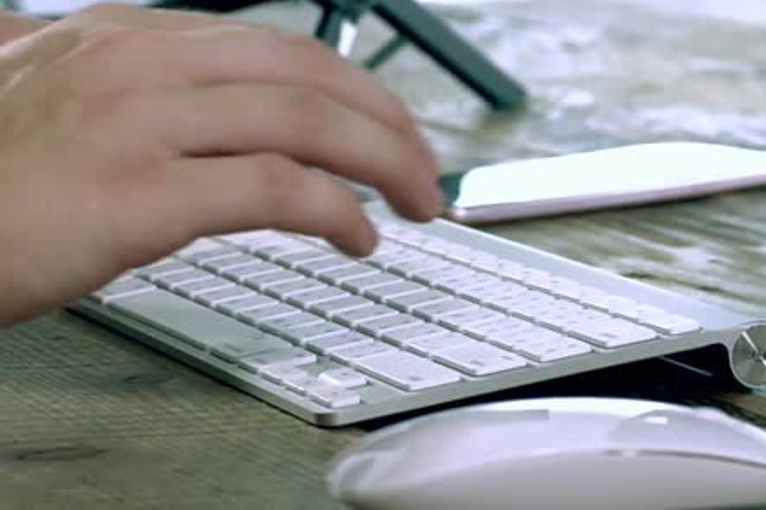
How far is the white wireless keyboard from me, looking through this camera?
0.690 m.
Please estimate how far the white wireless keyboard at (405, 318) lies from the black tripod leg at (443, 44).
0.459 m.
